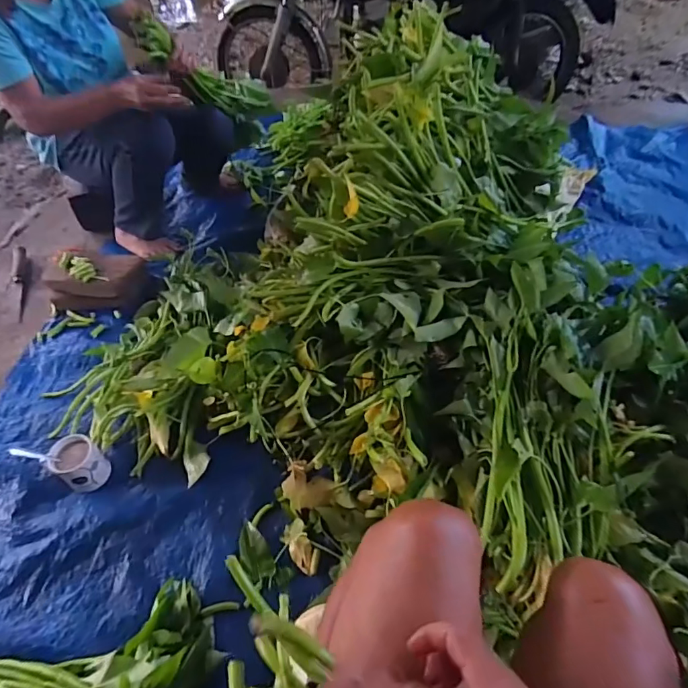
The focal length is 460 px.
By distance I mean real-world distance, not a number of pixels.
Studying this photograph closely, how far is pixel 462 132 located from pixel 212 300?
2.313 ft

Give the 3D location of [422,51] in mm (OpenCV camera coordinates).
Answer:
(177, -661, 1039)

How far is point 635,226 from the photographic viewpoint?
1465 millimetres

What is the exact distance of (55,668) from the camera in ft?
2.378

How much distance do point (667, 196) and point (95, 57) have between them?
1774 mm

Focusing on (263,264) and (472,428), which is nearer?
(472,428)

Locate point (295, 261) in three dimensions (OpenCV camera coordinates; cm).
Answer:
(-11.2, -19.2, 107.1)

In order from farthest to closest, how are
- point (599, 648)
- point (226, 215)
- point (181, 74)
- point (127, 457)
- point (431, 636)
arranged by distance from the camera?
point (226, 215) → point (181, 74) → point (127, 457) → point (599, 648) → point (431, 636)

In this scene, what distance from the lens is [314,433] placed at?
88.4 centimetres

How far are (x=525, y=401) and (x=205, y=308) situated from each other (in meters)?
0.756

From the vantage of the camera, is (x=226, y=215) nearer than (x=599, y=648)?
No

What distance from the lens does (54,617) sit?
0.795 m

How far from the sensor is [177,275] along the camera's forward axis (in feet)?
3.985

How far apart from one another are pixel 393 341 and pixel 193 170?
3.573 feet

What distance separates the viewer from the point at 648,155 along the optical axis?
5.614 ft

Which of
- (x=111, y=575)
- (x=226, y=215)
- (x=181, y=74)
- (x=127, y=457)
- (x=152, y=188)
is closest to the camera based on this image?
(x=111, y=575)

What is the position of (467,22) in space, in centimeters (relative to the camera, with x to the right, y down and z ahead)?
(55.7, -145.3, 208.0)

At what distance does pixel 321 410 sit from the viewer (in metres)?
0.938

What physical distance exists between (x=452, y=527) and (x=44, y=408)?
99.2 cm

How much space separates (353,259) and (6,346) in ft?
3.082

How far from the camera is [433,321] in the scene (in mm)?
926

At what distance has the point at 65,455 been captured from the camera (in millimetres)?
913

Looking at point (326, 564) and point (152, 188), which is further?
point (152, 188)
